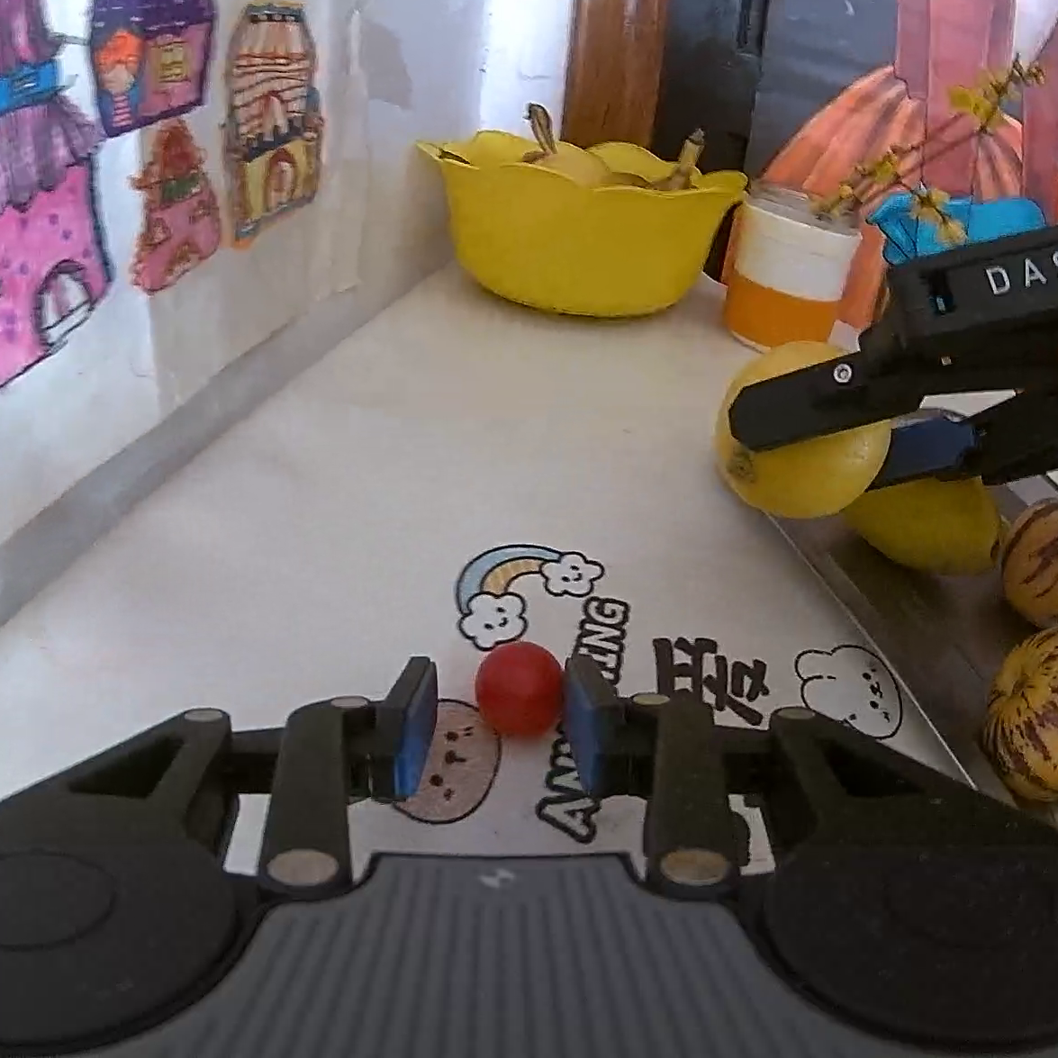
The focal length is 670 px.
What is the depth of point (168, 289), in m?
0.196
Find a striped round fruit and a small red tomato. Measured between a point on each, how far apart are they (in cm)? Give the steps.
Striped round fruit: pixel (1056, 698), depth ~ 13.1 cm
Small red tomato: pixel (520, 677), depth ~ 15.6 cm
Offset in the image plane ~ 15.0 cm
Depth offset = 15.6 - 13.1 = 2.5 cm
Total distance = sqrt(offset in the image plane**2 + depth offset**2) = sqrt(15.0**2 + 2.5**2) = 15.2 cm
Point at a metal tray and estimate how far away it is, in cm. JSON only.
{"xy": [945, 633], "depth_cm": 20.5}
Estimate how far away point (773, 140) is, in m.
0.606
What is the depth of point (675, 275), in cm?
38.3
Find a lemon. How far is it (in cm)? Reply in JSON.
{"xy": [935, 527], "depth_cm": 20.7}
